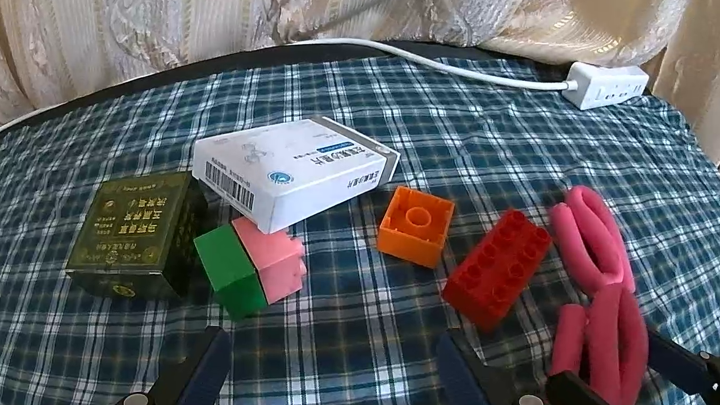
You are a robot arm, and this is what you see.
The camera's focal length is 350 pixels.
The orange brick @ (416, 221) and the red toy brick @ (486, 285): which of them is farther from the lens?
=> The orange brick
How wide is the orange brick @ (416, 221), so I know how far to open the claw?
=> About 3.2 centimeters
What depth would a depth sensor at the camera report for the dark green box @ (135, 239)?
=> About 15.3 centimeters
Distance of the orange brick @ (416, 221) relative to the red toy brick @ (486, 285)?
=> About 4.8 centimeters
